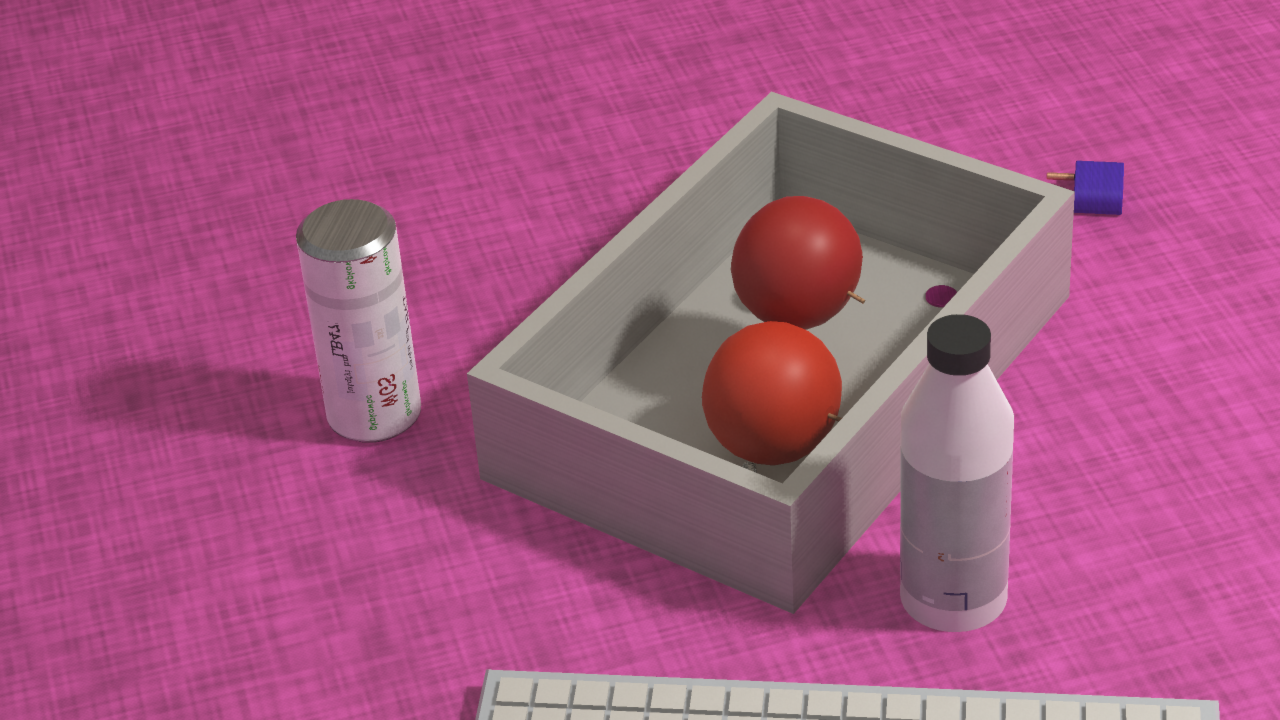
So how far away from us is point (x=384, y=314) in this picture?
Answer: 1.49 metres
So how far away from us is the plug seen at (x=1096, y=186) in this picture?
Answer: 1.66 metres
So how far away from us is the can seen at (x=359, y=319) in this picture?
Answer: 1.48 metres
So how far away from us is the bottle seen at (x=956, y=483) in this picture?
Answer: 1.34 metres
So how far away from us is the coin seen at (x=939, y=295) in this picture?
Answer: 1.61 metres
